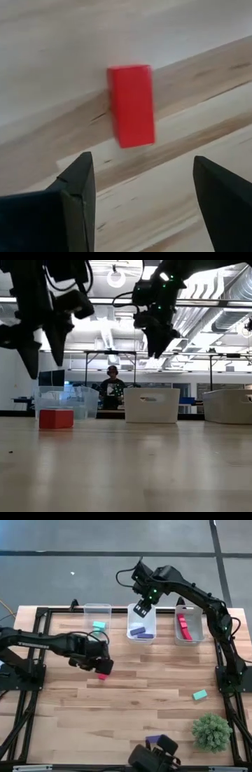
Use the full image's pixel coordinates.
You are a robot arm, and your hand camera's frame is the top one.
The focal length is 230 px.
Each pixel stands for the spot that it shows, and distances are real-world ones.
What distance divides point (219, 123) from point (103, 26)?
0.142 meters

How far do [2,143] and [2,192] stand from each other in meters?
0.044

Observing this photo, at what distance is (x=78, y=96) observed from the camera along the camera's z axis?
0.189 m

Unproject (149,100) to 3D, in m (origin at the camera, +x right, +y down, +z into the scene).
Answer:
(0.018, -0.020, 0.173)

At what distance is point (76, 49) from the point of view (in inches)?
7.05

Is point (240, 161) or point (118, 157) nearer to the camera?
point (118, 157)

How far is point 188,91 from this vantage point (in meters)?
0.208

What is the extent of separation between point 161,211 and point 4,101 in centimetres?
17.8

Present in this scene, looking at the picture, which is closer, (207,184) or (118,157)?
(207,184)

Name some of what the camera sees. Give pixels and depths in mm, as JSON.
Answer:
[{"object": "red block", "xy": [130, 105], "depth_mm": 172}]

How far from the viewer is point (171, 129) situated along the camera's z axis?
0.702 ft

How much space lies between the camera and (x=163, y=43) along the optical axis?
192 mm

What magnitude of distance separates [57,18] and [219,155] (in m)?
0.196

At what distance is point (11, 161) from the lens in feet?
0.626

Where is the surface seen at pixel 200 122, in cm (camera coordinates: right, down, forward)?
(7.4, -0.4, 21.9)

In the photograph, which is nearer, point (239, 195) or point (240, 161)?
point (239, 195)

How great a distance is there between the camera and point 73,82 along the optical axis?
185 mm

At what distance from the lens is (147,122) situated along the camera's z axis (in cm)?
17.7
